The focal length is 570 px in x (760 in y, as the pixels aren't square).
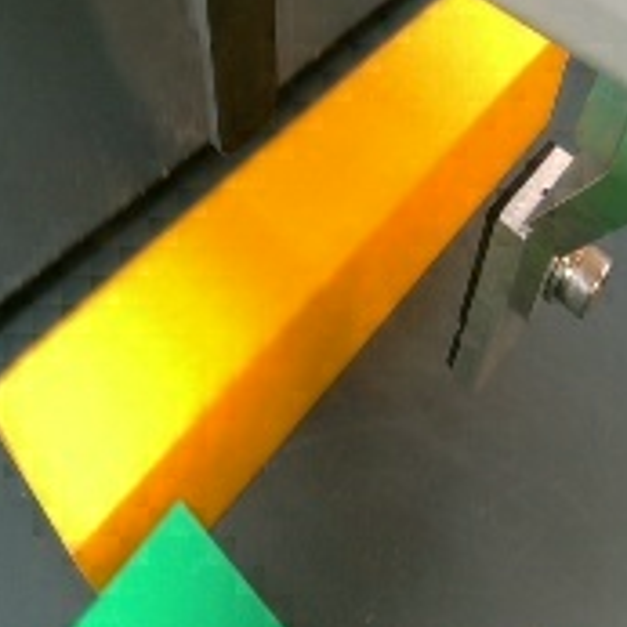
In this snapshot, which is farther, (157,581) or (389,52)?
(389,52)

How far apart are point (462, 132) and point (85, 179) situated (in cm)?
11.5

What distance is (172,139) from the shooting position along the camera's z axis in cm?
19.4

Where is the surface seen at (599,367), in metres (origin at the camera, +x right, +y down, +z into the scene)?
(0.086, 0.012, 0.169)

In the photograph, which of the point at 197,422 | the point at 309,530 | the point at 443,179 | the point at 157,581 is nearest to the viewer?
the point at 157,581

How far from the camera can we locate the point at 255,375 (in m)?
0.128

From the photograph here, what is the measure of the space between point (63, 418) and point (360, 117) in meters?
0.099

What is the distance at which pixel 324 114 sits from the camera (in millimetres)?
164

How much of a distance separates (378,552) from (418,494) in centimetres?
1.6

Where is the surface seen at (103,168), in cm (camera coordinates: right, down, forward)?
(-6.7, -3.5, 18.1)

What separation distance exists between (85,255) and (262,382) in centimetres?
8.7

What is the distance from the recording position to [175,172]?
204mm

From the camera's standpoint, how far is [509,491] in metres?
0.150

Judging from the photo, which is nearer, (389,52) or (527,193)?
(527,193)

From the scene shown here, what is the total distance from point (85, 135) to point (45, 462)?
9.4cm

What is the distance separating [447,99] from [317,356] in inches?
2.77

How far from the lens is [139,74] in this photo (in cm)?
18.8

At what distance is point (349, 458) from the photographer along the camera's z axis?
153mm

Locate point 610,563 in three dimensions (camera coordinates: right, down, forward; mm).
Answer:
(75, 47, 141)

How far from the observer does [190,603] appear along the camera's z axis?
9.0cm

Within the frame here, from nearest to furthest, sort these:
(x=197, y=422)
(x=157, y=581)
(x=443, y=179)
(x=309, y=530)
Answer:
(x=157, y=581) → (x=197, y=422) → (x=309, y=530) → (x=443, y=179)

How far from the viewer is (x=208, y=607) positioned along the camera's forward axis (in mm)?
90
